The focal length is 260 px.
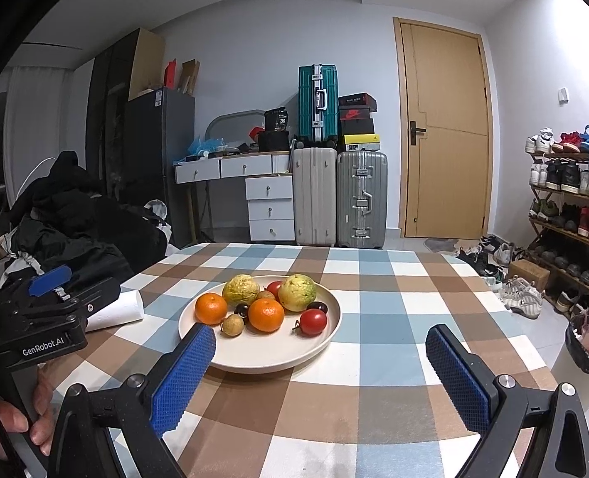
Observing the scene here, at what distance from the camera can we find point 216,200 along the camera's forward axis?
2.606 metres

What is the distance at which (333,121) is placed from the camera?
1875 millimetres

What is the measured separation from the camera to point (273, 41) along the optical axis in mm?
2241

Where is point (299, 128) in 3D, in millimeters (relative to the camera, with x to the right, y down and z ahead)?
(27, -890, 1921)

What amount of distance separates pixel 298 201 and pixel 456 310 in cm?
172.4

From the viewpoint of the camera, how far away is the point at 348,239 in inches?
77.34

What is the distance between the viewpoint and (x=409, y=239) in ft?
8.106

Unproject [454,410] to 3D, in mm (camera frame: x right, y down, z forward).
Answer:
(141, 155, 158)

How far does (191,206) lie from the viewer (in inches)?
96.06

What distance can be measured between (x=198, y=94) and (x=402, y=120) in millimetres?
2286

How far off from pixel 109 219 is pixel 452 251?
2389 millimetres

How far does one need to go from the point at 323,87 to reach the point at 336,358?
2.056m

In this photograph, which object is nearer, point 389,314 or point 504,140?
point 389,314

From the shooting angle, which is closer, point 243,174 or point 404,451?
point 404,451

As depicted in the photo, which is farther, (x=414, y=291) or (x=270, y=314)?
(x=414, y=291)

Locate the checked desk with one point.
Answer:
[375, 384]

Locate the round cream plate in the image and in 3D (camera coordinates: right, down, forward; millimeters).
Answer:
(267, 354), at (-33, 128, 266)

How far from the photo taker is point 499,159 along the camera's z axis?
2.158m

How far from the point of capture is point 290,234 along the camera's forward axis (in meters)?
2.092
